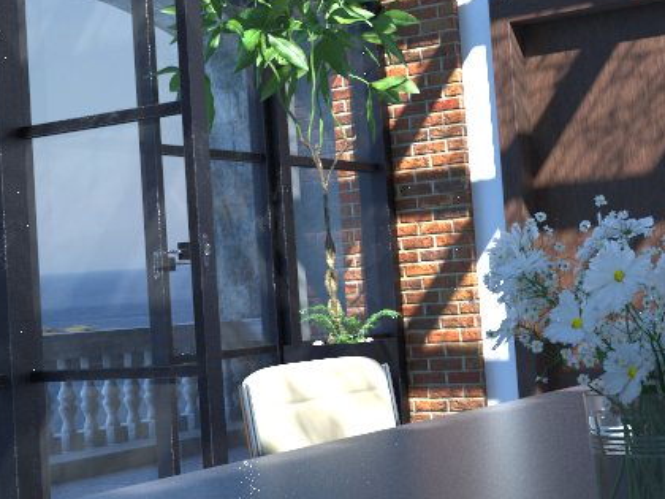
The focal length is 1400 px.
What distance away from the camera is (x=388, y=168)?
694 centimetres

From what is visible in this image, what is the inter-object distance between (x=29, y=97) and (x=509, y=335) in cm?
382

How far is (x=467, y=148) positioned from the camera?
22.3 ft

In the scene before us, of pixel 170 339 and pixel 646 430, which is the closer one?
pixel 646 430

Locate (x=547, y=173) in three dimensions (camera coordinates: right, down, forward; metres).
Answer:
(1.02, -0.36, 6.66)

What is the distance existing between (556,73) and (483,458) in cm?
484

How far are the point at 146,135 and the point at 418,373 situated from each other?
2773 millimetres

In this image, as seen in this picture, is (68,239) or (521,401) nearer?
(521,401)

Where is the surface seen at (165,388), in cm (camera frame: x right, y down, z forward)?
(-53, 44, 448)

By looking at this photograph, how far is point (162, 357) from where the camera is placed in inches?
177

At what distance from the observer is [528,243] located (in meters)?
1.32

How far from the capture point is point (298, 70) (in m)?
6.17

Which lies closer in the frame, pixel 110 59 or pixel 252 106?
pixel 110 59

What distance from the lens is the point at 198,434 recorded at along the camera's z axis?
4407 millimetres

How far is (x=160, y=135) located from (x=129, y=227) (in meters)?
0.32

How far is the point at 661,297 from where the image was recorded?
1.11 meters

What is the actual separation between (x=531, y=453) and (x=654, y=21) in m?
4.71

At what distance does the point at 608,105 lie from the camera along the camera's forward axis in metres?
6.49

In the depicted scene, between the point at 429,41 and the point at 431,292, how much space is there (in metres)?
1.23

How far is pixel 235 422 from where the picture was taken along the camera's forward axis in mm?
5845

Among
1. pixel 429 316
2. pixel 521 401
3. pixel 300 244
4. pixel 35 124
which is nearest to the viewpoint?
pixel 521 401

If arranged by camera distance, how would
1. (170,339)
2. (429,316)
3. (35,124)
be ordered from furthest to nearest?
(429,316)
(35,124)
(170,339)

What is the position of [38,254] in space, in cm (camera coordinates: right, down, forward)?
(-100, 2, 477)
